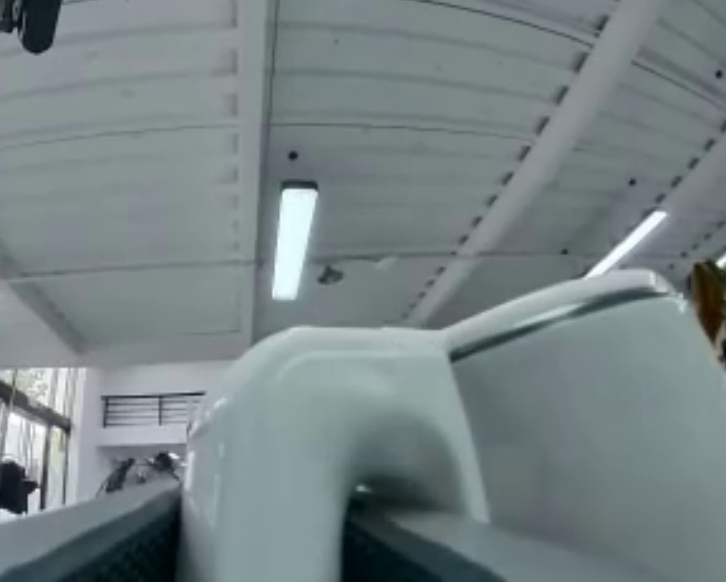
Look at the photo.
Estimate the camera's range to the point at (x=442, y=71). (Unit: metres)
Looks like 1.938 m.
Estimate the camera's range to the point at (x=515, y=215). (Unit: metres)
Looks like 2.936 m.
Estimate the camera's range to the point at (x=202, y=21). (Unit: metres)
Looks like 1.362 m.
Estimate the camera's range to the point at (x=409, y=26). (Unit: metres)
Looks like 1.671 m.
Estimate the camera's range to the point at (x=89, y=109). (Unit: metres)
Looks like 1.485 m.
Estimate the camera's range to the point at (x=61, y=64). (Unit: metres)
Looks like 1.238 m.
